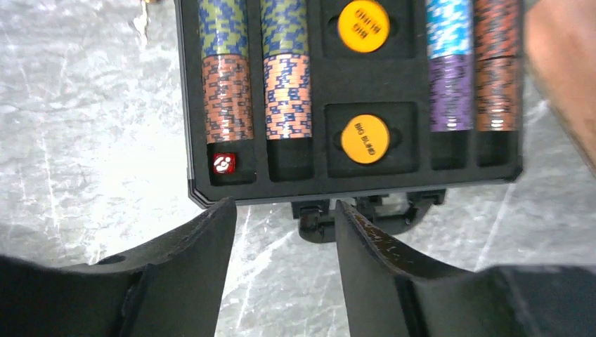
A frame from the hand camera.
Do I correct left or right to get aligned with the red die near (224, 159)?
left

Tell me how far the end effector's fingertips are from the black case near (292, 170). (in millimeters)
143mm

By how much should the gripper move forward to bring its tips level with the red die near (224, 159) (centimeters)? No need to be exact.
9cm

